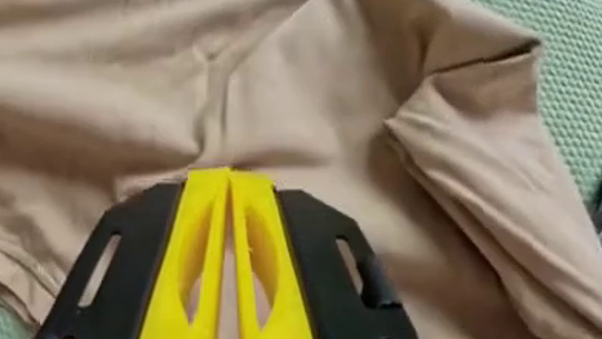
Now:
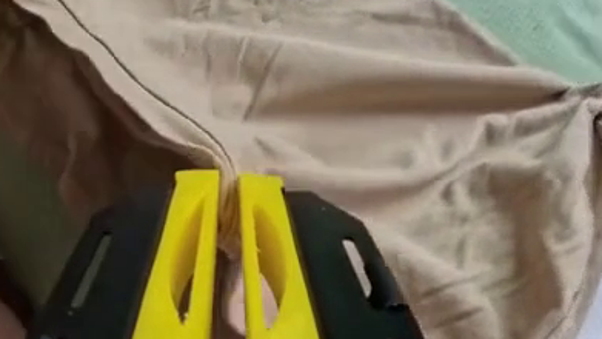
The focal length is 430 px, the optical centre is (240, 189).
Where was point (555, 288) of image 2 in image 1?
out of view
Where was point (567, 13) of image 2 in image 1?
out of view
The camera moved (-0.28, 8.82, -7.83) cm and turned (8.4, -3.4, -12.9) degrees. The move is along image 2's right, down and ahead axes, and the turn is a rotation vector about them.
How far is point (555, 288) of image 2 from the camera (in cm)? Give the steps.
Match in image 1: out of view, so can't triangulate
Depth ≈ 17.8 cm
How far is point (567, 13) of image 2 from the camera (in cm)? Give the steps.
Match in image 1: out of view, so can't triangulate
Depth ≈ 29.6 cm
